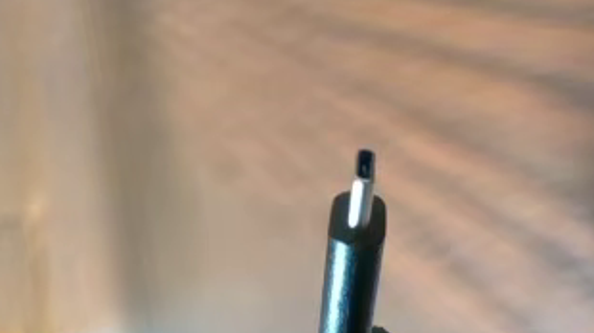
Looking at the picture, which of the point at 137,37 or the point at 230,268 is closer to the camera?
the point at 230,268

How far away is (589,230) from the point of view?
0.343 ft

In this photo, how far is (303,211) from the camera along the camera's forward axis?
19.5cm

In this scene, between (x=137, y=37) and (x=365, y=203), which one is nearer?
(x=365, y=203)

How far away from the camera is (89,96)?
1.545ft

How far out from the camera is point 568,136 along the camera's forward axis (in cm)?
10.7

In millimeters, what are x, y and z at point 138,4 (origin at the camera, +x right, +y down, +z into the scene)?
(-82, -85, 332)

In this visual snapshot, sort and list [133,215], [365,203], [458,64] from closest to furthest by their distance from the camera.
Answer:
[365,203] → [458,64] → [133,215]

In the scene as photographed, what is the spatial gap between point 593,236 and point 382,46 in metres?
0.069

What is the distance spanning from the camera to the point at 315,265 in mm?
191

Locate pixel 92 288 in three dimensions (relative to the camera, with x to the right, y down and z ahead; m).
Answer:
(-0.179, 0.108, 0.553)

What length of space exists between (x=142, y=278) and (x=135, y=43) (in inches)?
5.65

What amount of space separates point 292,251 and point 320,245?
20 mm

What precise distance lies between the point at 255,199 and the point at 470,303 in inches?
4.25

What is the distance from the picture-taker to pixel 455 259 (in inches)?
5.35

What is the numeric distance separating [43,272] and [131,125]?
0.597 meters

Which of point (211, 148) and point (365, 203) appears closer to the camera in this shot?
point (365, 203)

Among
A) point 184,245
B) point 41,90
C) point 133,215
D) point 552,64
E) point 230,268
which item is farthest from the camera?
point 41,90

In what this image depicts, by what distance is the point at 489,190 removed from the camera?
12.4 cm

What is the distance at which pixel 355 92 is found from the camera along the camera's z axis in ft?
0.533

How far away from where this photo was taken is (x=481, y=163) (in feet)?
0.412

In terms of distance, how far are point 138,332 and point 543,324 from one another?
0.345m

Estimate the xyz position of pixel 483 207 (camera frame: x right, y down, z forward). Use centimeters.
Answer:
(3.9, 0.9, 12.6)
